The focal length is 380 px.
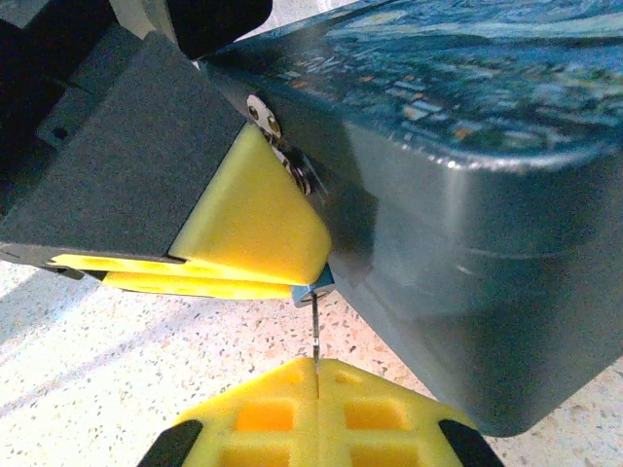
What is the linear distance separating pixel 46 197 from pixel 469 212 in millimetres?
78

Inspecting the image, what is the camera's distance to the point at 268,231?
0.294ft

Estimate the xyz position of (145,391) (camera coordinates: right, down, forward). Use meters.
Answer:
(-0.093, 0.085, 0.209)

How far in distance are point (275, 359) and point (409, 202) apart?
13.8 centimetres

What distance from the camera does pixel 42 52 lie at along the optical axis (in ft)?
0.268

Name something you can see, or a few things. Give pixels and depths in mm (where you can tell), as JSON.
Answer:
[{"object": "padlock", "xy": [314, 288], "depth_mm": 102}, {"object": "key", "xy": [316, 333]}]

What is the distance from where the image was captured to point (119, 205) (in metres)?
0.077

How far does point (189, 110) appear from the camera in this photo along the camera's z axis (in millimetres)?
84

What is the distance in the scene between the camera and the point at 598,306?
7.5 centimetres

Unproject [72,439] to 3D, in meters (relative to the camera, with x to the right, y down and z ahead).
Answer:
(-0.135, 0.114, 0.212)

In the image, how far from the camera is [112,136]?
0.079 metres

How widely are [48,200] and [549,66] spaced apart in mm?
97

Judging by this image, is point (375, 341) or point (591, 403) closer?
point (591, 403)

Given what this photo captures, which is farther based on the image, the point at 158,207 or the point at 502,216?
the point at 158,207

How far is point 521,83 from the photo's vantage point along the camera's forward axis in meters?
0.064

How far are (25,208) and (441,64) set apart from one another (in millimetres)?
89

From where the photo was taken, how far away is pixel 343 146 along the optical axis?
7.9 cm

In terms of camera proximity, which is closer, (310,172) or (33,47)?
(33,47)
